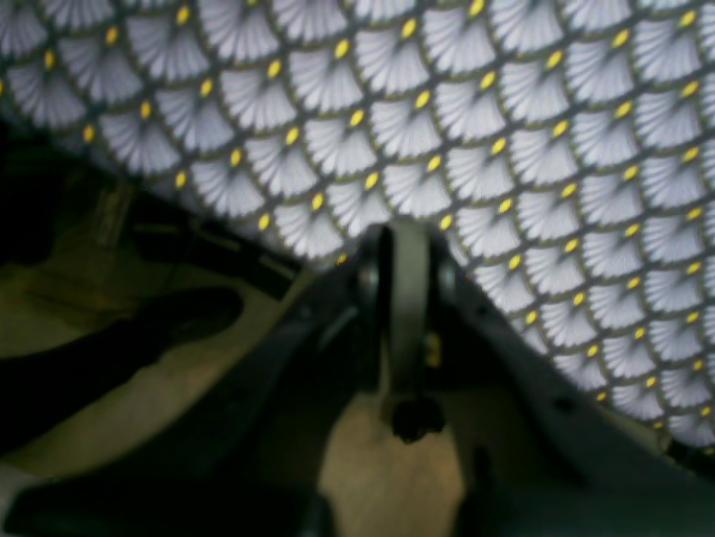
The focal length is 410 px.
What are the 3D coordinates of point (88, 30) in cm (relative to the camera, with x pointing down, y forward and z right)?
(-9.4, 17.0, -10.6)

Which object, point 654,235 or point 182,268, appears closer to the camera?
point 654,235

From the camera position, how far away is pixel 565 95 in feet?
0.543

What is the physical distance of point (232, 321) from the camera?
1047 millimetres

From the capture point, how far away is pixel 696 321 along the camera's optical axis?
0.613 feet

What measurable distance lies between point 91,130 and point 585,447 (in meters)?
0.208

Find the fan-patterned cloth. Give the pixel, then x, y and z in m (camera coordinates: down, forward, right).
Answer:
(506, 150), at (-0.052, 0.173, 0.066)

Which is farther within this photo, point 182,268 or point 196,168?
point 182,268

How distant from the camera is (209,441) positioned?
0.059 meters

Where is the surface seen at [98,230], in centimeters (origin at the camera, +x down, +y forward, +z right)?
(-8.6, 98.2, -58.8)

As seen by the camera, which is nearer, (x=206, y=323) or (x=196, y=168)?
(x=196, y=168)

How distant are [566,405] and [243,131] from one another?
163mm

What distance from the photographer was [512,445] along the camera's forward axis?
0.066 meters

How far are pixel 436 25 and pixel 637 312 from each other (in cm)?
16.3

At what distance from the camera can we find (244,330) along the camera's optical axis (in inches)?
41.46

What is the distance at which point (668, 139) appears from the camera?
0.545ft

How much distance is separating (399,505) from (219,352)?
66.4 cm

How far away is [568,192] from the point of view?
0.176m
